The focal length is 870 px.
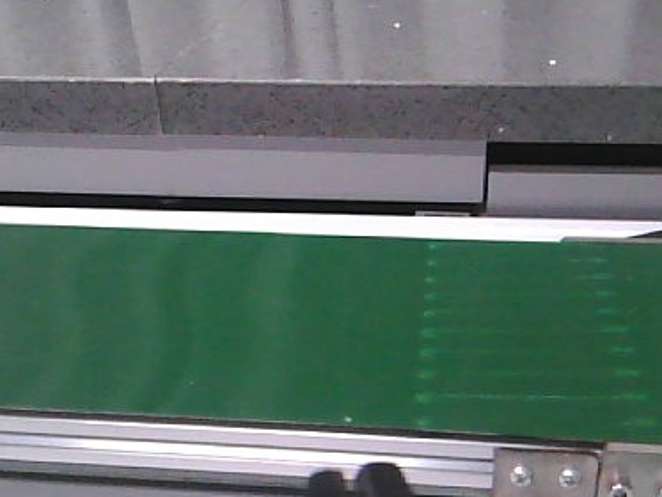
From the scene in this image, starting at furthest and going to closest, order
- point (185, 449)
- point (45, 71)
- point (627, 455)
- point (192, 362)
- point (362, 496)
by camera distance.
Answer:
point (45, 71), point (192, 362), point (185, 449), point (627, 455), point (362, 496)

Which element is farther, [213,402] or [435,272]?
[435,272]

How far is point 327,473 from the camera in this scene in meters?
0.11

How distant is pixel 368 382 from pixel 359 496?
214mm

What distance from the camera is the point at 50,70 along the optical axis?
24.21 inches

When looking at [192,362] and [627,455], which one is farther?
[192,362]

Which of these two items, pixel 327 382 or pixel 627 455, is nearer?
pixel 627 455

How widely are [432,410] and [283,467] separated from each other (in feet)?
0.18

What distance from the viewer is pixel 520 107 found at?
56.0 cm

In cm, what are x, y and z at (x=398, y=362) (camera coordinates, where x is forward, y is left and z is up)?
(32.6, -2.5, -4.3)

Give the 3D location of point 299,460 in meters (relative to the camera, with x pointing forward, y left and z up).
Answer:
(0.298, 0.011, -0.073)

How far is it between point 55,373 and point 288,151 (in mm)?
311

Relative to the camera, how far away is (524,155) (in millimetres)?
594

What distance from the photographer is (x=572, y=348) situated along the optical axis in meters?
0.33

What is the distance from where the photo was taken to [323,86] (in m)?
0.57

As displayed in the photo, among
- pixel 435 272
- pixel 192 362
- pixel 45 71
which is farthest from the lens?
pixel 45 71

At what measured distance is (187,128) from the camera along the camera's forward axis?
59.5 cm

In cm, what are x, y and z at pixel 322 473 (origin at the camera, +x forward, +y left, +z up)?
(10.8, 0.1, -2.8)

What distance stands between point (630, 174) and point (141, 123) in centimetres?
33.1

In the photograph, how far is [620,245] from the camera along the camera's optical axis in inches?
15.97

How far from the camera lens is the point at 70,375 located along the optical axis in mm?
326

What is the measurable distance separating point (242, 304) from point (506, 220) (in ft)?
0.93

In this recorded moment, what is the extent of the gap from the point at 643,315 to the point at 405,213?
0.941 feet
